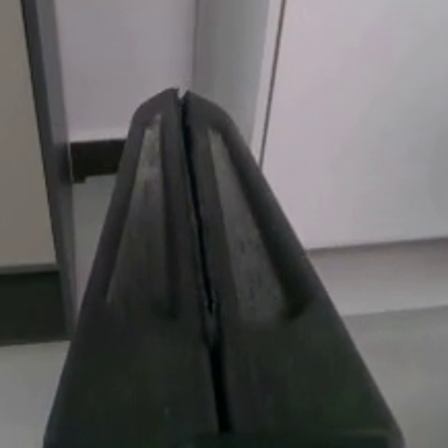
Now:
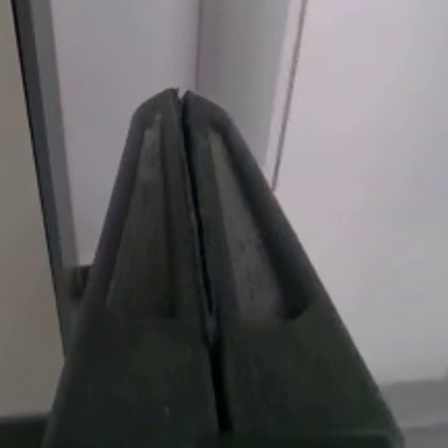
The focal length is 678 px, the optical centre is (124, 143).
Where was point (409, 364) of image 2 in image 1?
[447, 207]
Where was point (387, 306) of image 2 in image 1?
[424, 114]
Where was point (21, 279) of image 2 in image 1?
out of view
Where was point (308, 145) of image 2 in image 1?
out of view
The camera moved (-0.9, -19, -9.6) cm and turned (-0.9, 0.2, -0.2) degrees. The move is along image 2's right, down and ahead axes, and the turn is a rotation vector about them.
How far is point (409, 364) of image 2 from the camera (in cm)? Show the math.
In image 1: (447, 207)
Lens distortion: small
Corrected for the turn = (447, 207) rotated by (0.9, -0.2, 0.2) degrees = (443, 197)
Disparity in y = 197 - 364 = -167 px
Pixels from centre = 197 - 143 = 54 px
Depth = (focal length * move down - pixels from centre * move ahead) / disparity = (678 * (-19) - 54 * (-9.6)) / (-167) = (-12882 - (-518.4)) / (-167) = -12363.6 / (-167) = 74.0 cm
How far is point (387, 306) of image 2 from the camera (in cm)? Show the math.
In image 1: (424, 114)
Lens distortion: small
Corrected for the turn = (424, 114) rotated by (0.9, -0.2, 0.2) degrees = (422, 104)
Disparity in y = 104 - 306 = -202 px
Pixels from centre = 104 - 143 = -39 px
Depth = (focal length * move down - pixels from centre * move ahead) / disparity = (678 * (-19) - (-39) * (-9.6)) / (-202) = (-12882 - 374.4) / (-202) = -13256.4 / (-202) = 65.6 cm
